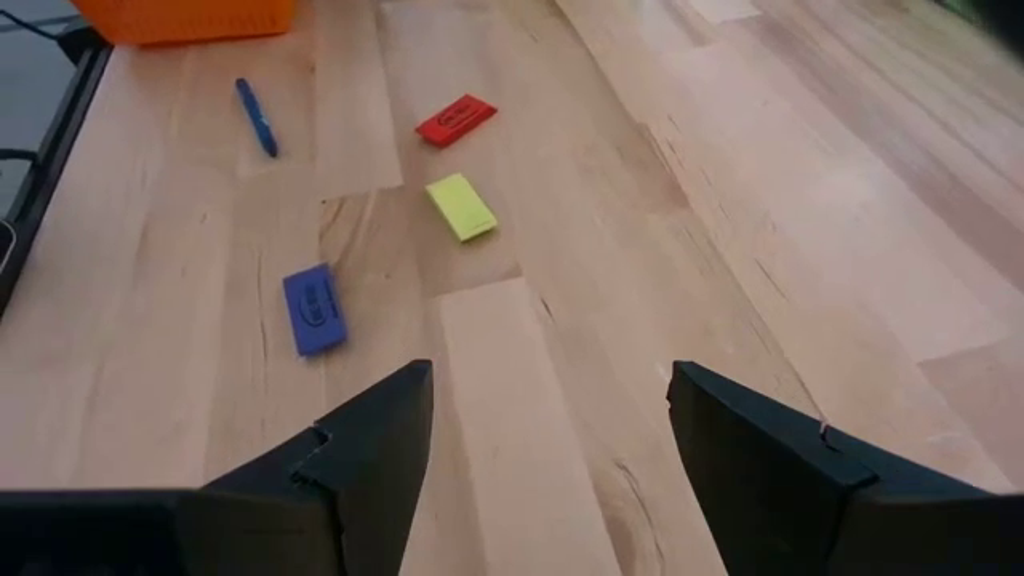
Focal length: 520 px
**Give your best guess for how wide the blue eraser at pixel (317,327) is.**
It measures about 21mm.

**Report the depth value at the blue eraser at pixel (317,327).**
Depth: 221mm.

